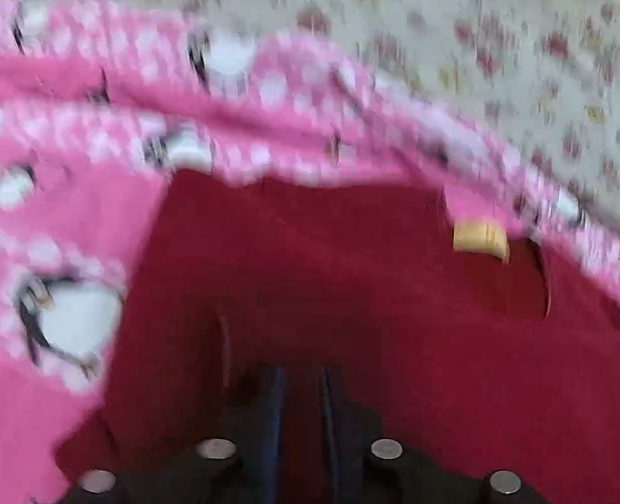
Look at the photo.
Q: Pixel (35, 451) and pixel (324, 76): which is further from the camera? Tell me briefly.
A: Farther: pixel (324, 76)
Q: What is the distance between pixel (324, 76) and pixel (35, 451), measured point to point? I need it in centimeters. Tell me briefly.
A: Somewhere around 26.4 cm.
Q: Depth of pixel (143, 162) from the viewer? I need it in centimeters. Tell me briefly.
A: Roughly 22.5 cm.
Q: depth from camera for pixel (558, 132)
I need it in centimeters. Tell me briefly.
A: Close to 29.2 cm.
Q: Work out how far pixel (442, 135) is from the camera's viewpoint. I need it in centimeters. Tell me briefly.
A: Estimated at 25.9 cm.
